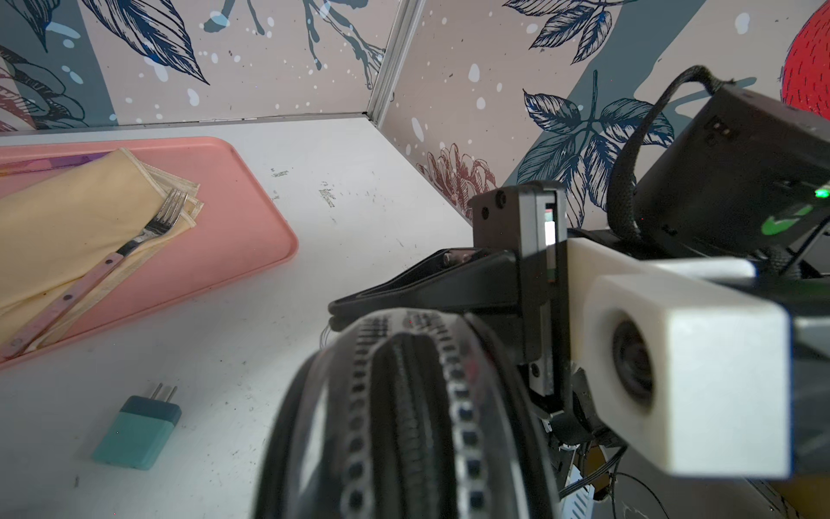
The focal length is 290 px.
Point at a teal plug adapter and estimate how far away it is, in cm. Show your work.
Location: (131, 446)
Endpoints: (119, 413), (166, 442)
Span in pixels = sqrt((166 - 119)^2 + (442 - 413)^2) = 55 px
Actual span ≈ 4.4 cm
Depth = focal length * actual span / span in pixels = 290 * 4.4 / 55 = 23.2 cm
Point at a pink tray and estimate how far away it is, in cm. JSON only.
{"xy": [240, 240], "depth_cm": 41.7}
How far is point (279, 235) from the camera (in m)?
0.452
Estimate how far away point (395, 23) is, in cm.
71.7
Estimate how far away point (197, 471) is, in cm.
26.5
